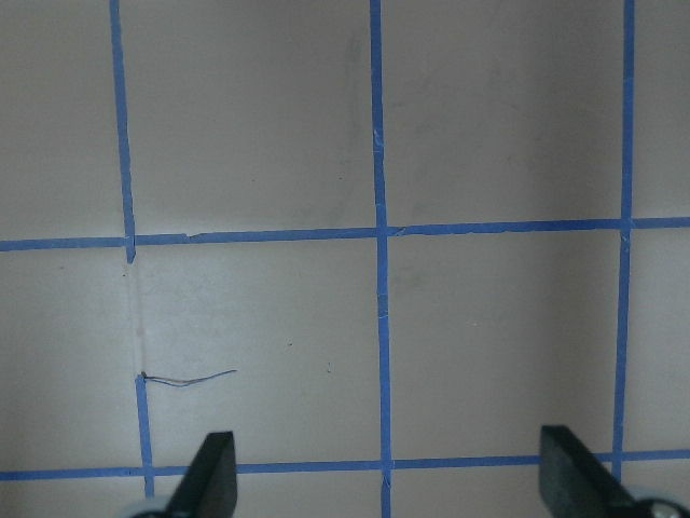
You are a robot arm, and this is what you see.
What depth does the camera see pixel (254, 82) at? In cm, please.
About 47.3 cm

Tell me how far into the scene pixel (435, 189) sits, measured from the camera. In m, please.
About 0.485 m

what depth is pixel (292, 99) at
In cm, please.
About 47.5 cm

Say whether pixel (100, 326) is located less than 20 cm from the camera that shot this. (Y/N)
N

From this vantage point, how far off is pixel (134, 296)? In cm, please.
About 49.7 cm

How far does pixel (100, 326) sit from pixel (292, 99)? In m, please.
About 0.294 m

